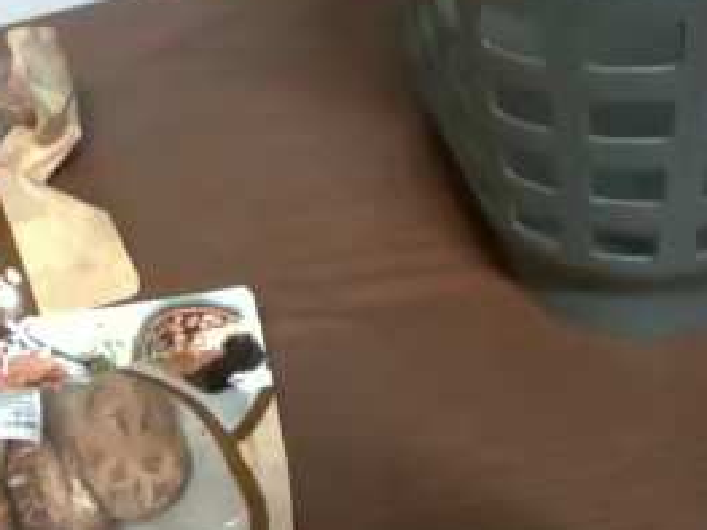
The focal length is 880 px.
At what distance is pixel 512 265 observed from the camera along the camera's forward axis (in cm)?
34.6

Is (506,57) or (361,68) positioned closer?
(506,57)

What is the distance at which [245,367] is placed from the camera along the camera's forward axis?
308mm

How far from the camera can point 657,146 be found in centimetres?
23.7

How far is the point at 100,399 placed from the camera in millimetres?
268

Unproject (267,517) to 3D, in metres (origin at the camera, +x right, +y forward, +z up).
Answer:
(-0.027, 0.268, -0.077)

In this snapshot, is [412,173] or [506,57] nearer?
[506,57]

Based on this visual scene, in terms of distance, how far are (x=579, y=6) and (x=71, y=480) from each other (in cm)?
18.5

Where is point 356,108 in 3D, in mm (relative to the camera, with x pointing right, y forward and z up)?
(0, 444, 78)

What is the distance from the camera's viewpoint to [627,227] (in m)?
0.264

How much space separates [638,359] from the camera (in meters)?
0.308

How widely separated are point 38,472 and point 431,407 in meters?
0.131

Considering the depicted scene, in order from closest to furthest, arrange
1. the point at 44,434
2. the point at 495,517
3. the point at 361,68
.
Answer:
1. the point at 44,434
2. the point at 495,517
3. the point at 361,68

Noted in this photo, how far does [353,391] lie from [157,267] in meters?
0.113

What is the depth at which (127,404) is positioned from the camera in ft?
0.890

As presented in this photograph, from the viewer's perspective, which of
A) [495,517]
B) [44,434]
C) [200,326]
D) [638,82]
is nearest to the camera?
[638,82]

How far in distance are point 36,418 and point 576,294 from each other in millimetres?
184

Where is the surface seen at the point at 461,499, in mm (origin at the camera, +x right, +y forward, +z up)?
(31, 276, -70)

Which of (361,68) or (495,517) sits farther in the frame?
(361,68)

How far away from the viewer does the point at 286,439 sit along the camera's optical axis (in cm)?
29.9

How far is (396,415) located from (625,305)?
82 mm

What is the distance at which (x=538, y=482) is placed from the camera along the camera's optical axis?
27.8 centimetres

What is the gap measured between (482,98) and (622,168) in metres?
0.040
